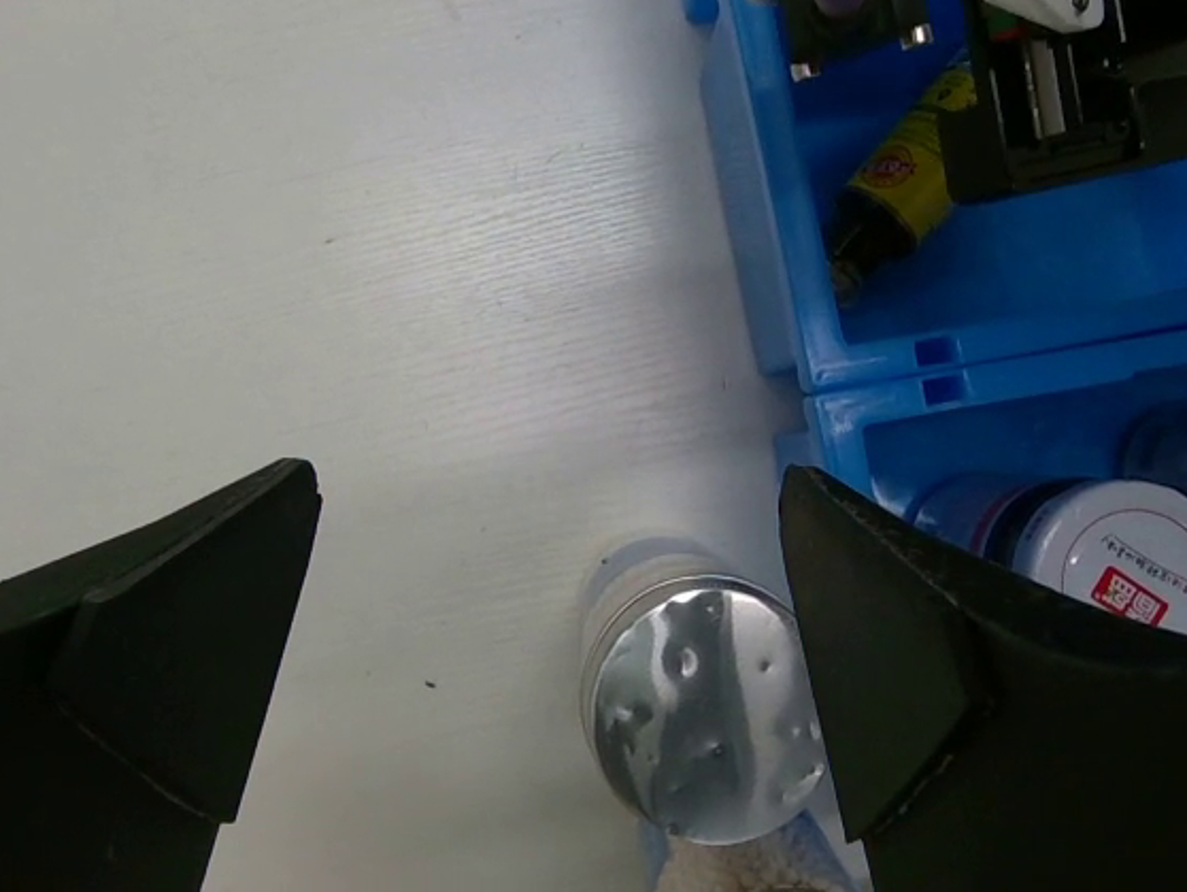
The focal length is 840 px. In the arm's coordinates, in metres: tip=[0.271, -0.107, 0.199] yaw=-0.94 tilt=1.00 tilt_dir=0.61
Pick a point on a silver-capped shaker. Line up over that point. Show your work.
Silver-capped shaker: at (707, 707)
Going straight down, the gripper lands at: (549, 486)
Gap right in the image ≈ 0.035 m
Gap up in the image ≈ -0.048 m
Image right, in the arm's axes = (cos(yaw), sin(yaw)) = (cos(-0.94), sin(-0.94)) = (0.590, -0.808)
Image up, in the arm's axes = (-sin(yaw), cos(yaw)) = (0.808, 0.590)
Move = gap right * image right + gap up * image up = 0.035 * (0.590, -0.808) + (-0.048) * (0.808, 0.590) = (-0.018, -0.057) m
Target = tip + move = (0.271, -0.107) + (-0.018, -0.057) = (0.253, -0.164) m
Distance to move = sqrt((-0.018)^2 + (-0.057)^2) = 0.060 m
Lined up to begin with (within 0.02 m)? 0.060 >= 0.02, so no
